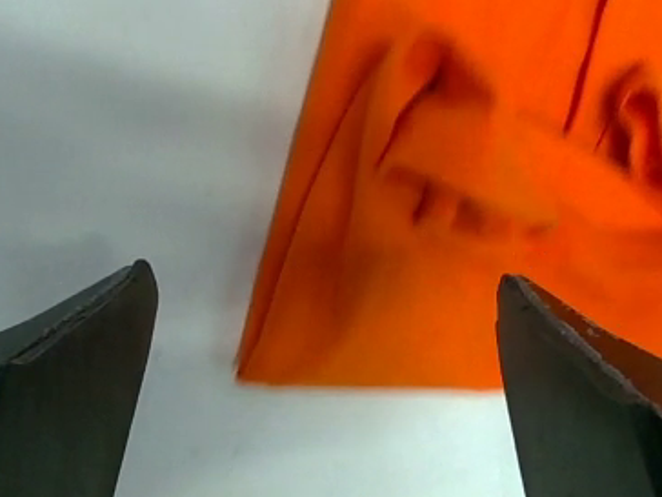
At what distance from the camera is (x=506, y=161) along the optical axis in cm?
18.9

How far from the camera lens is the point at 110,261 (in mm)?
188

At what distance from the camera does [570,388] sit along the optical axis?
0.100 m

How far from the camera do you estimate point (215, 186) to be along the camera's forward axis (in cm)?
19.9

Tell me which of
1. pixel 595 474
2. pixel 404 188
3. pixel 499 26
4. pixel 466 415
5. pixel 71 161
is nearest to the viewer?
pixel 595 474

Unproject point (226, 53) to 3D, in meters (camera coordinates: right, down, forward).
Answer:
(-0.028, -0.053, 0.190)

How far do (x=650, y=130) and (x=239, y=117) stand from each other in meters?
0.165

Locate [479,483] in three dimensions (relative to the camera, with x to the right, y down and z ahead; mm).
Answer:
(63, 98, 304)

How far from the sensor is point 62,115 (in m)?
0.171

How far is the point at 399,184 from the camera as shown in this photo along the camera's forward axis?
7.71 inches

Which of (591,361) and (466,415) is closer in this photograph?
(591,361)

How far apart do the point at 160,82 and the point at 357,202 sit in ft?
0.199

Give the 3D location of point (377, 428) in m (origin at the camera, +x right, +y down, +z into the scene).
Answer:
(0.017, 0.065, 0.261)

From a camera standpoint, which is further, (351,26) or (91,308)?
(351,26)

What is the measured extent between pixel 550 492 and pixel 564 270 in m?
0.169

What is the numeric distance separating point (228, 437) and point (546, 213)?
119 mm

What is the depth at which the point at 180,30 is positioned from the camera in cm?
18.1

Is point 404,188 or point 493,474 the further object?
point 493,474

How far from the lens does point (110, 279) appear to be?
0.447 feet

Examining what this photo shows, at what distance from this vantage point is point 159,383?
0.206 metres

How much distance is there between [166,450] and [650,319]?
216 mm

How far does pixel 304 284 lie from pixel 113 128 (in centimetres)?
7.2

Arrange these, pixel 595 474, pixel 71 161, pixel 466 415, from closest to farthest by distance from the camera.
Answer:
pixel 595 474 < pixel 71 161 < pixel 466 415
